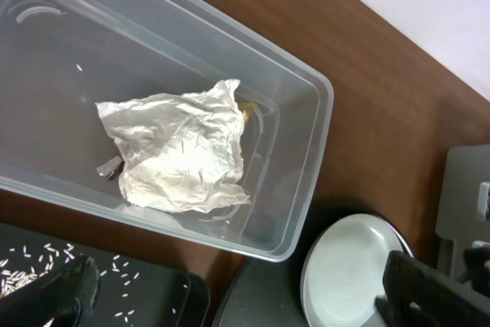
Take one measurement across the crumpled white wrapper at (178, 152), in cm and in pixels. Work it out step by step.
True span ≈ 12.2 cm
Opposite edges: (168, 93), (189, 209)
Span in the image = √((189 − 168)² + (209 − 93)²) = 118 px
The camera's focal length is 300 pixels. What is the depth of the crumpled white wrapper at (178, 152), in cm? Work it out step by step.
Depth = focal length × true span ÷ span in the image = 300 × 12.2 ÷ 118 = 31.0 cm
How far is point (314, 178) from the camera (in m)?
0.28
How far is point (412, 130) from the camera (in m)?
0.50
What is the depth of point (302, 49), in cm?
41.8
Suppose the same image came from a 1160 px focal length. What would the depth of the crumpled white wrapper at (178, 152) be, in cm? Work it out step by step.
Depth = focal length × true span ÷ span in the image = 1160 × 12.2 ÷ 118 = 119.9 cm
